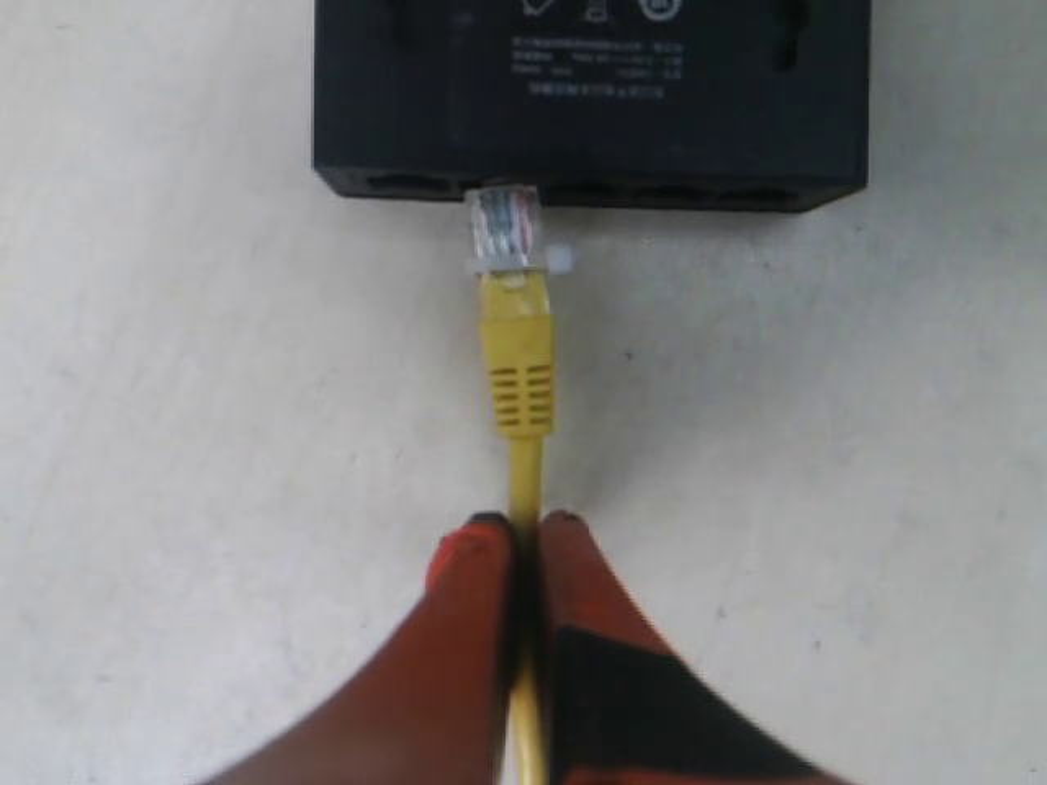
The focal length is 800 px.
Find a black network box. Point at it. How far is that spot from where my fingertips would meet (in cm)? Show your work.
Where the fingertips would meet: pixel (531, 570), depth ≈ 12.0 cm
Black network box: pixel (699, 105), depth ≈ 11.6 cm
Ahead = object depth − fingertip depth = 11.6 − 12.0 = -0.4 cm
Right of the fingertips ≈ 2.4 cm
Down from the fingertips ≈ -6.8 cm
Distance = √(ahead² + right² + down²) = √((-0.4)² + 2.4² + (-6.8)²) = 7.2 cm
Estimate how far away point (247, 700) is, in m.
0.137
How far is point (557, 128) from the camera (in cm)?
11.5
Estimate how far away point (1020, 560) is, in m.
0.145
